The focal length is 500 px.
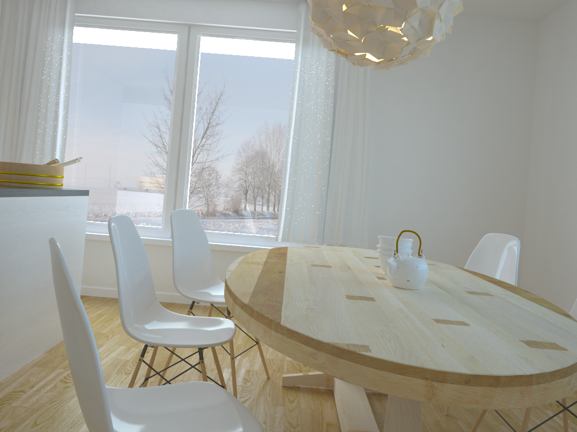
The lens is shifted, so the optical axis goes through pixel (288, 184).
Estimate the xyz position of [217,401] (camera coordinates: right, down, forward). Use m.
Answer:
(-0.19, 0.58, 1.34)

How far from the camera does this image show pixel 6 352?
97.9 inches

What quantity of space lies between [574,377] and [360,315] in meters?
0.50

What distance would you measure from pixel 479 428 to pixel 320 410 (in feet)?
2.46

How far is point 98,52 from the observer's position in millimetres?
4482

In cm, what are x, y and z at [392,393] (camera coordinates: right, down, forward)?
(20, 41, 98)

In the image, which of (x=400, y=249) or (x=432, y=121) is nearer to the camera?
(x=400, y=249)

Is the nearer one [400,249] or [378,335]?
[378,335]

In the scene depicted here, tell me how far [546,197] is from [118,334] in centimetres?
340

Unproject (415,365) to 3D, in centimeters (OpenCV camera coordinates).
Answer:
(24, 35, 97)

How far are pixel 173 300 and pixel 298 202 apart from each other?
1393 mm

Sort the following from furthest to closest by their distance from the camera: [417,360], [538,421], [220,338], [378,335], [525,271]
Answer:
[525,271], [538,421], [220,338], [378,335], [417,360]

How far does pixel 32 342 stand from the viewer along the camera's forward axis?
8.98 feet

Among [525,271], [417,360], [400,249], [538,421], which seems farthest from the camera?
[525,271]

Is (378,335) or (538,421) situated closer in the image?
(378,335)

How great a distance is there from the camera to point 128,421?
3.99 ft

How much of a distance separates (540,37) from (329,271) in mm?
3436

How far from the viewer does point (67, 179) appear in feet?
14.7

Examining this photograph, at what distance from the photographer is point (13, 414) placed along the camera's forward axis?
213 centimetres

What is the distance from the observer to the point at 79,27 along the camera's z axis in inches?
177

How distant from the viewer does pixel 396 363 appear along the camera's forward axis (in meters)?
0.98

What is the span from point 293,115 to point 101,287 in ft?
7.37

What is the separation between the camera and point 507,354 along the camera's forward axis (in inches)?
42.7
